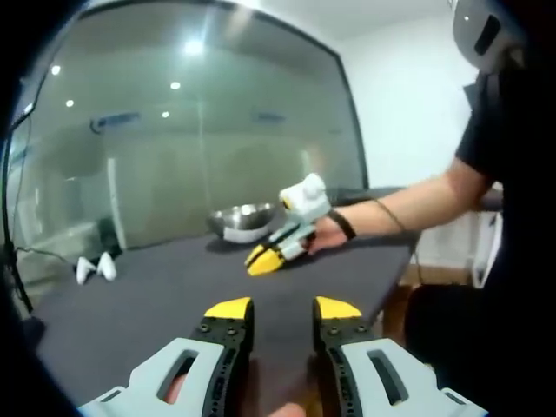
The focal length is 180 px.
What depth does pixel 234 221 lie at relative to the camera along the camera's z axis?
0.419 meters

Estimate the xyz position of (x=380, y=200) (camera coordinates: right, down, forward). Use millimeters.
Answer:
(197, -22, 336)

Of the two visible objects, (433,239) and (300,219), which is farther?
(433,239)

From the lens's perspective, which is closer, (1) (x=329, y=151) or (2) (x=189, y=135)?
(2) (x=189, y=135)

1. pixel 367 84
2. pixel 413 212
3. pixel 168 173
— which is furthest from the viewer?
pixel 367 84

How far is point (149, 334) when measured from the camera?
0.466 ft

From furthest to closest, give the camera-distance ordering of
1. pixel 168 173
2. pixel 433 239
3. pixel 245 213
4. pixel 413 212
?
1. pixel 433 239
2. pixel 168 173
3. pixel 245 213
4. pixel 413 212

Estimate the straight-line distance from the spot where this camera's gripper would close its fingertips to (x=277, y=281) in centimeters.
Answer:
16.1

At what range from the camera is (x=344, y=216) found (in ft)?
1.114

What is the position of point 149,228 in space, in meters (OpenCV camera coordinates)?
(-0.547, 0.070, 0.610)

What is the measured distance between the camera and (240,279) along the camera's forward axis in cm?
29.3

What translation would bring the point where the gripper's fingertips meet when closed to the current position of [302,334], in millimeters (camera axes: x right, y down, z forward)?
(23, 75, 31)

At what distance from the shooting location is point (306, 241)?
0.319m

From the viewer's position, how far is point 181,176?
0.681m

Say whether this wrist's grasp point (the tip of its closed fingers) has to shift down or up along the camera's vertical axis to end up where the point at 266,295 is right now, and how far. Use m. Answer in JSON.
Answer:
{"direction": "down", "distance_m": 0.068}

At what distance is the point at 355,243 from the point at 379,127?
4.658ft

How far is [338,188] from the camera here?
52.57 inches

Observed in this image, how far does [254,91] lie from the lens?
2.828 feet

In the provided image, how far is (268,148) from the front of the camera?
0.949 metres

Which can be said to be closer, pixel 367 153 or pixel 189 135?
pixel 189 135

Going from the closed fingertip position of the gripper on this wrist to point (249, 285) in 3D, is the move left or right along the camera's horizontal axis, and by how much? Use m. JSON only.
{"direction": "left", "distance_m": 0.050}

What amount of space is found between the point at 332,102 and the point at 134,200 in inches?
58.74

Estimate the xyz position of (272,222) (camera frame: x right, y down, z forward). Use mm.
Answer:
(-41, 46, 710)

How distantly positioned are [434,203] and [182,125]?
901mm

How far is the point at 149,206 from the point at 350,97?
1.818 meters

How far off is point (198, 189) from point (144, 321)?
2.118 feet

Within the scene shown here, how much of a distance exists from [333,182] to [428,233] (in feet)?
3.084
